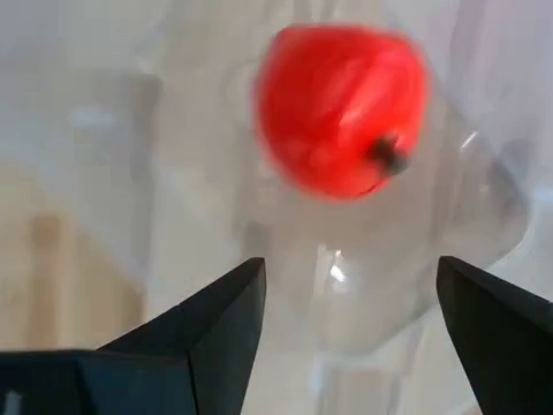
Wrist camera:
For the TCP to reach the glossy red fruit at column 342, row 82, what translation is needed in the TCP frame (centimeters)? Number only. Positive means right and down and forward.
-0.5, -5.2, 1.0
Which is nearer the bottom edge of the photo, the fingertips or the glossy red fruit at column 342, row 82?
the fingertips
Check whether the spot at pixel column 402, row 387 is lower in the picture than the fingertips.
yes
